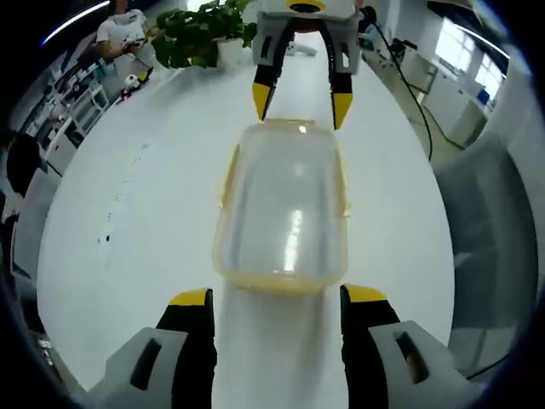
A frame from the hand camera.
Find the distance between the point at column 362, row 140 and the camera. Give it in cm. Digits only.
28.7

Which is the far one, the point at column 203, row 180 or the point at column 191, row 140?
point at column 191, row 140

Please determine whether the point at column 180, row 268 is closer to the camera than the point at column 142, row 167.
Yep.

How far into the scene is the point at column 348, row 219, counting from the camera (cm)? Digits only.
22.1

